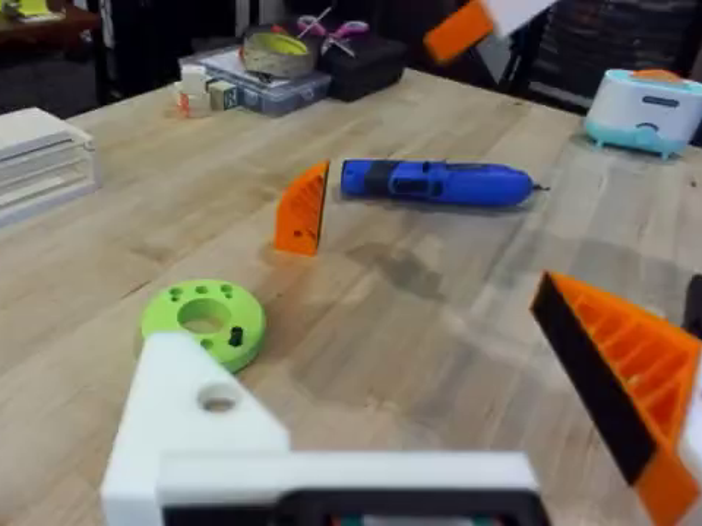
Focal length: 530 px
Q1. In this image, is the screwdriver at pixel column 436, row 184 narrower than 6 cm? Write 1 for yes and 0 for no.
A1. 1

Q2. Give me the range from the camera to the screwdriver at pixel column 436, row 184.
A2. 55.1 cm

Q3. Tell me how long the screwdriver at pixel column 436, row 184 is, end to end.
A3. 21.9 cm

